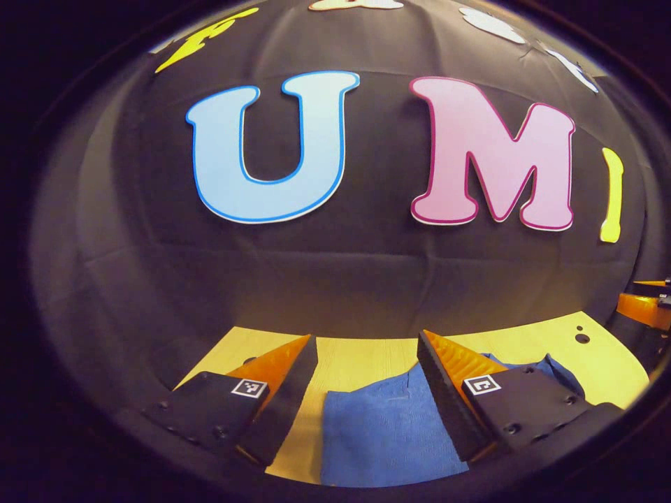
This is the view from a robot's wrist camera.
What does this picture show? A gripper with two jaws reaches over a table with a blue cloth on it, in front of a dark backdrop decorated with large colourful letters.
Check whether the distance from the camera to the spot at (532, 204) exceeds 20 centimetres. Yes
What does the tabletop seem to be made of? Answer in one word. Wood
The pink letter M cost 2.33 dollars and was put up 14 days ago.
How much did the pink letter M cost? The pink letter M cost 2.33 dollars.
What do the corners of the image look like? Dark, almost black
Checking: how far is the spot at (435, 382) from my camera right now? Roughly 9.3 centimetres
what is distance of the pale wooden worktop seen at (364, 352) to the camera Roughly 46.2 centimetres
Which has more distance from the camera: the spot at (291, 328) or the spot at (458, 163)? The spot at (291, 328)
